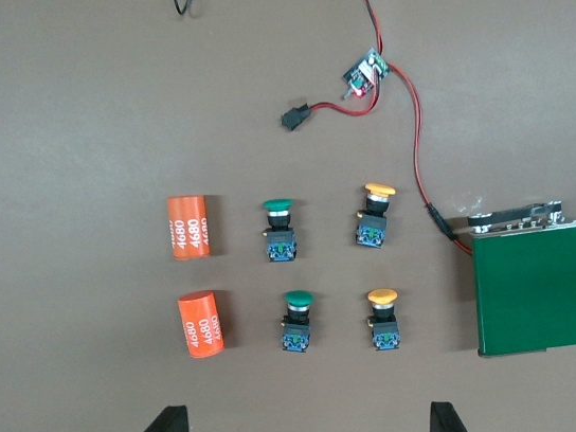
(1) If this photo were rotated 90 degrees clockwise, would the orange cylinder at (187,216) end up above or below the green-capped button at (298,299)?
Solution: above
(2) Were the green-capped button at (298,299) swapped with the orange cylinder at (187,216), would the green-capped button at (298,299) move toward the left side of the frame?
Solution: yes
